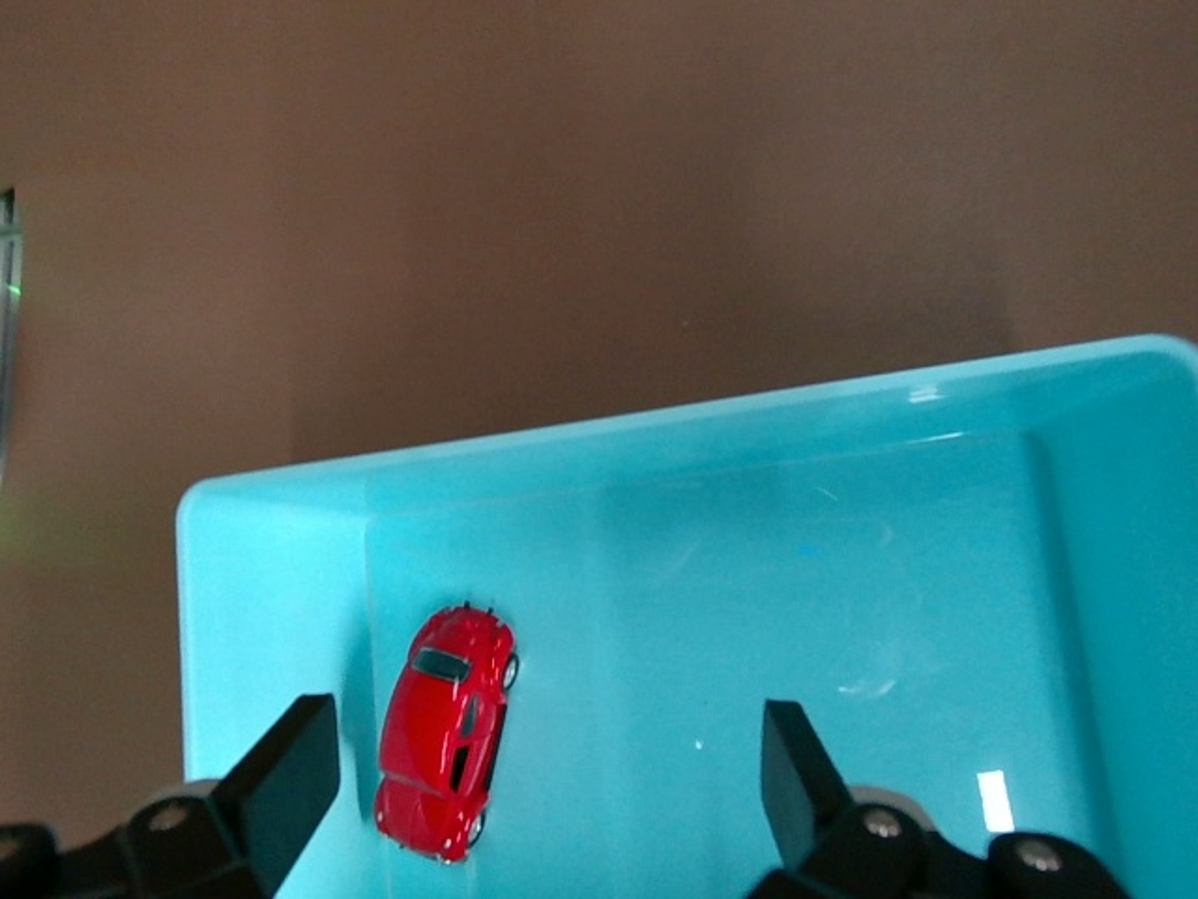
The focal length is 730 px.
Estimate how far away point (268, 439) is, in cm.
33.3
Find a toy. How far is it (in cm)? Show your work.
Location: (442, 725)
Endpoints: (417, 850), (470, 607)
Size in the image = √((470 − 417)² + (850 − 607)²) = 249 px
True size ≈ 8.8 cm
Depth = focal length × true size / size in the image = 730 × 8.8 / 249 = 25.8 cm
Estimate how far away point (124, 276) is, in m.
0.365
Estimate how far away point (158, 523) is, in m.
0.345
